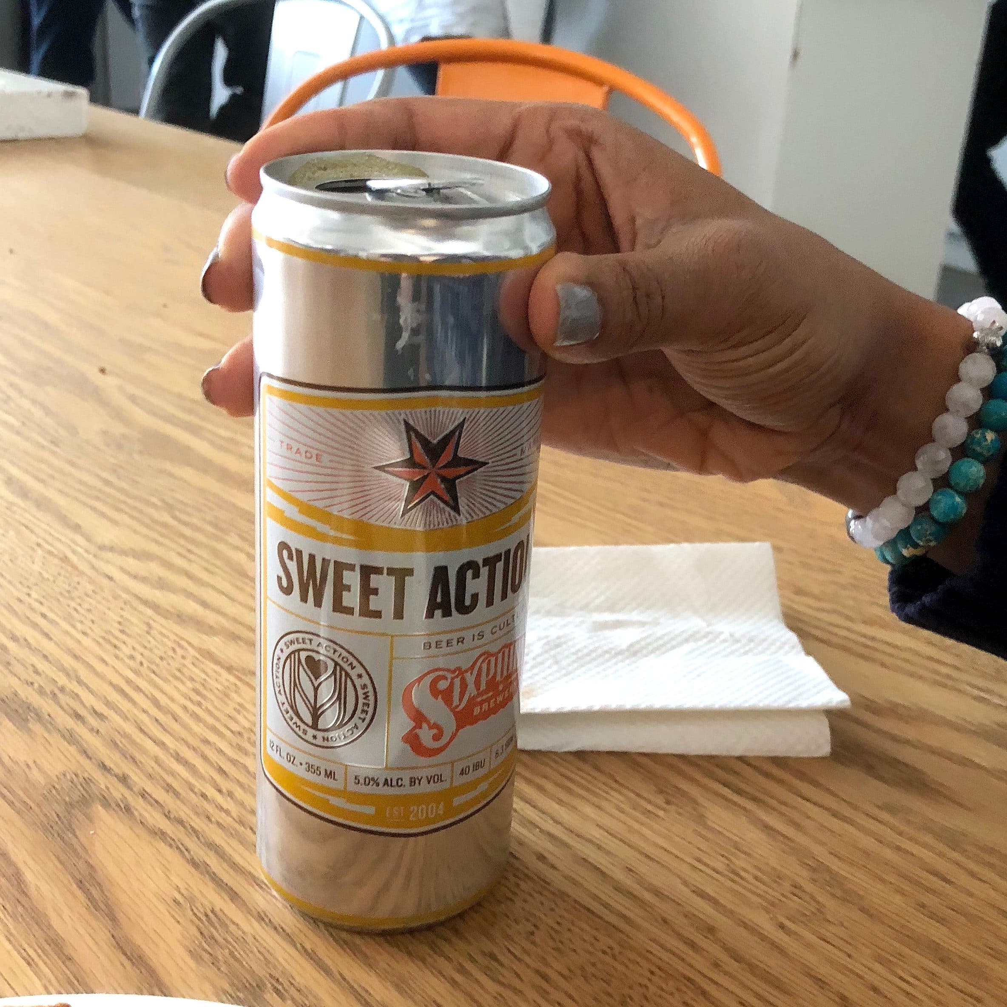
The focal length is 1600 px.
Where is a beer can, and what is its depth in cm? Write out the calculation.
Position in the image: (392, 526)
Edge pixels: (379, 925), (398, 157)
Size in pixels = √((398 − 379)² + (925 − 157)²) = 768 px
Real size ≈ 15.2 cm
Distance from the camera = focal length × real size ÷ size in pixels = 1600 × 15.2 ÷ 768 = 31.7 cm
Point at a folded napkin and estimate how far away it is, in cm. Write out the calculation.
Position in the image: (669, 655)
Edge pixels: (530, 630), (844, 694)
Size in pixels = √((844 − 530)² + (694 − 630)²) = 320 px
Real size ≈ 8.3 cm
Distance from the camera = focal length × real size ÷ size in pixels = 1600 × 8.3 ÷ 320 = 41.5 cm
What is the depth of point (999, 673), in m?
0.429
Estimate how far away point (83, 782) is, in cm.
37.1
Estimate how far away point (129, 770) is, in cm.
37.6
